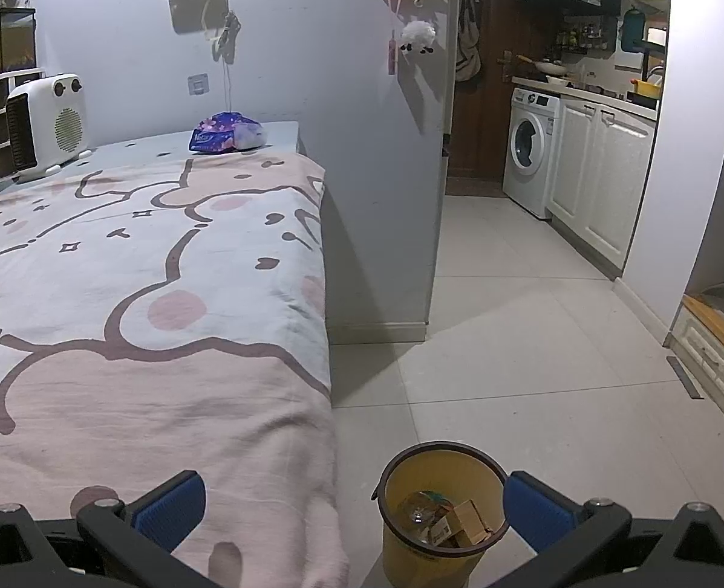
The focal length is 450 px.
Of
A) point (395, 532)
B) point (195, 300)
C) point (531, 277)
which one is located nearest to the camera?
point (195, 300)

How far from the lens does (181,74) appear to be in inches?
42.00

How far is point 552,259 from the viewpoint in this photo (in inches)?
89.03

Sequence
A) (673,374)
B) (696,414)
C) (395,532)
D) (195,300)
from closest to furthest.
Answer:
(195,300)
(395,532)
(696,414)
(673,374)

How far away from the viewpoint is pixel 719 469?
102.4 cm

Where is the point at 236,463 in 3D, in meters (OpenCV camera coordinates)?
(-0.055, 0.073, 0.181)

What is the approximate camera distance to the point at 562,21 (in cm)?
278.7

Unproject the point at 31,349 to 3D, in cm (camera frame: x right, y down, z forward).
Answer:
(-23.2, 2.9, 25.5)

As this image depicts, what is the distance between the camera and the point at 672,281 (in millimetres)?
1568

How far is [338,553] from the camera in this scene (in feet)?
0.535

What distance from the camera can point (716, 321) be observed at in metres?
1.333

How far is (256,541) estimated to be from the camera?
150mm

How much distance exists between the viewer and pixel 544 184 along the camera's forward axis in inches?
105.24

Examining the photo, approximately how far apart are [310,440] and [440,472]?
72.2 centimetres

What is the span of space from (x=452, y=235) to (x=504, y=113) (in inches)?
57.06

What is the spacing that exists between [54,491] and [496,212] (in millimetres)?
2973

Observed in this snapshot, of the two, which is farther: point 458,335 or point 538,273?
point 538,273

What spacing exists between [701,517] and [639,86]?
2291mm

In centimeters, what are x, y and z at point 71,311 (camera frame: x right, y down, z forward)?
(-22.4, 0.5, 29.9)

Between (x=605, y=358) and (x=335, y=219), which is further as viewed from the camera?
(x=605, y=358)

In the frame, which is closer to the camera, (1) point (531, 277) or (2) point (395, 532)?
(2) point (395, 532)

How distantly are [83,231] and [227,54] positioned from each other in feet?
2.717

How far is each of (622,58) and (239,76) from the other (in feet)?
8.309
